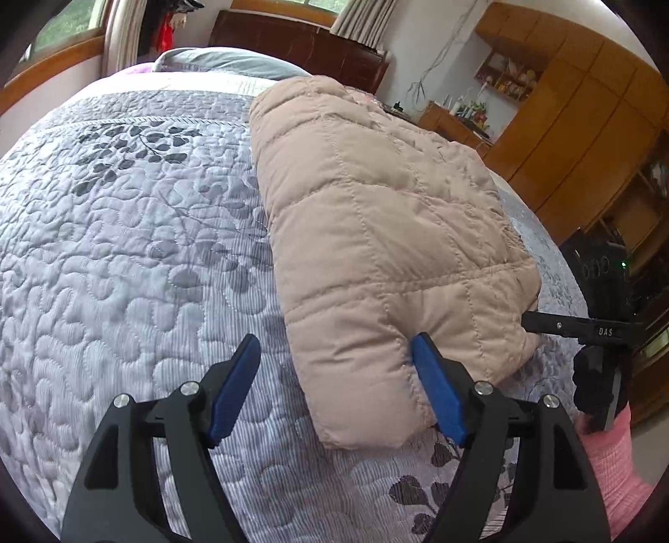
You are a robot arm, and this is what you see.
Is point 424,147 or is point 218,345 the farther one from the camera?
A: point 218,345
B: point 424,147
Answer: B
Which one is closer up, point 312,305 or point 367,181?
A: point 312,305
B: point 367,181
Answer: A
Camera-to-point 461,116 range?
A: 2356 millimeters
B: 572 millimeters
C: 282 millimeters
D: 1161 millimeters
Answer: A
